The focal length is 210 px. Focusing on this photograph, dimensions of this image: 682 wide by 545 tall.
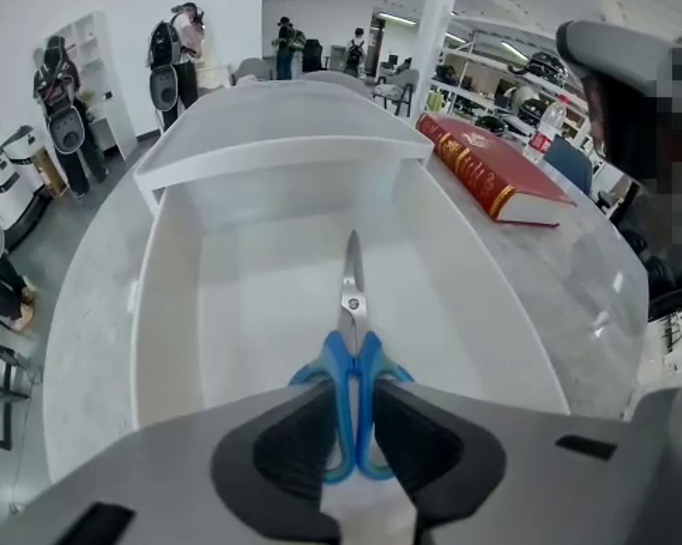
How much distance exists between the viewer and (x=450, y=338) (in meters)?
0.130

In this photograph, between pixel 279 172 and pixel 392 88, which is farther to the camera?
pixel 392 88

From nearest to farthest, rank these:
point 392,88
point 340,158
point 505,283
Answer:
point 505,283 → point 340,158 → point 392,88

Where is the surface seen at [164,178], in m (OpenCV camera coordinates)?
(-0.097, -0.052, 0.094)

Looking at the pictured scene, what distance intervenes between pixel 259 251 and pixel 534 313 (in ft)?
0.816

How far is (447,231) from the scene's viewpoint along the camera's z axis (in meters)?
0.133

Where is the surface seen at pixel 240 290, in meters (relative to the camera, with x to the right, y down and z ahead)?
(-0.068, 0.012, 0.137)

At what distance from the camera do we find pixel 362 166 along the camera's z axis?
6.18 inches

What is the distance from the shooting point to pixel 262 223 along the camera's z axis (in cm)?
16.8

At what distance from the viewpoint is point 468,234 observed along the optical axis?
11.7 centimetres

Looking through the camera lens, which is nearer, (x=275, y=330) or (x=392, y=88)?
(x=275, y=330)

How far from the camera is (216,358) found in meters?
0.112

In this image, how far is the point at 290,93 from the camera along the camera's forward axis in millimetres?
215

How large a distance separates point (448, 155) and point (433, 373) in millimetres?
332

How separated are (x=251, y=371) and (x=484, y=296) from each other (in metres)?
0.142

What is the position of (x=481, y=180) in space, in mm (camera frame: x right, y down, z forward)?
(186, -125, 242)

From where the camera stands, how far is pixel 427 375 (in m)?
0.116

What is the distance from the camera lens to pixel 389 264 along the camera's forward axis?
0.520 ft

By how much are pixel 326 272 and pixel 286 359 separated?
0.210ft

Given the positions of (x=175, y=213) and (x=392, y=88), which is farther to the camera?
(x=392, y=88)

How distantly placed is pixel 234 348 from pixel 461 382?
142 mm

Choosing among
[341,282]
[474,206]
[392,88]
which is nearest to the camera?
[341,282]

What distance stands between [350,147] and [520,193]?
0.729 feet
